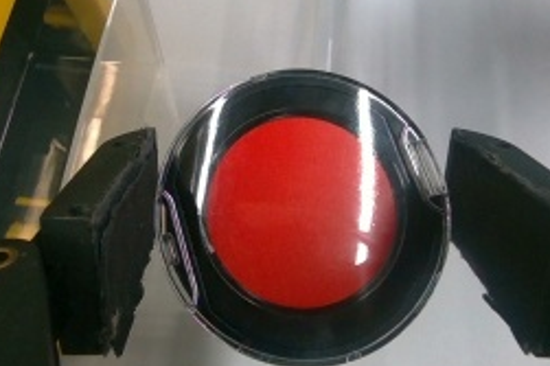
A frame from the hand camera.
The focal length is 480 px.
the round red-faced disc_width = 3 cm
